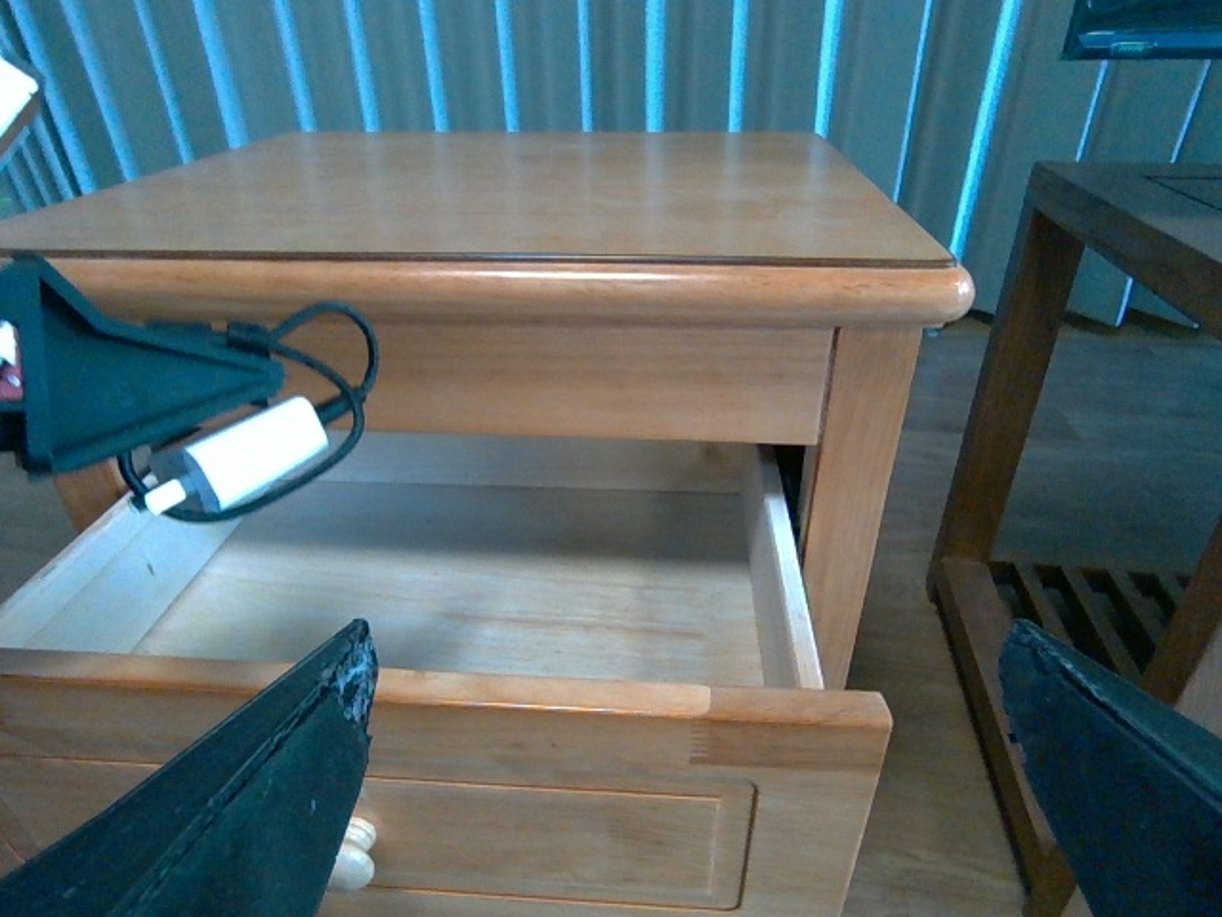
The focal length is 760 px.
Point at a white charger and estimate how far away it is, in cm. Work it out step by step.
Pixel: (222, 469)
Opposite edges: (216, 431), (249, 496)
Size in pixels = √((249 − 216)² + (496 − 431)²) = 73 px
Real size ≈ 2.0 cm
Depth = focal length × real size / size in pixels = 760 × 2.0 / 73 = 20.8 cm
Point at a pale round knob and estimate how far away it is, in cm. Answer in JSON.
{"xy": [354, 864], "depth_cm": 26.4}
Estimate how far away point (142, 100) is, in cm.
157.3
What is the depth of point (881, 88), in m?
1.423
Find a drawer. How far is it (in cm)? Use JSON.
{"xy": [608, 726], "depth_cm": 24.1}
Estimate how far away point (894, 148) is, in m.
1.470
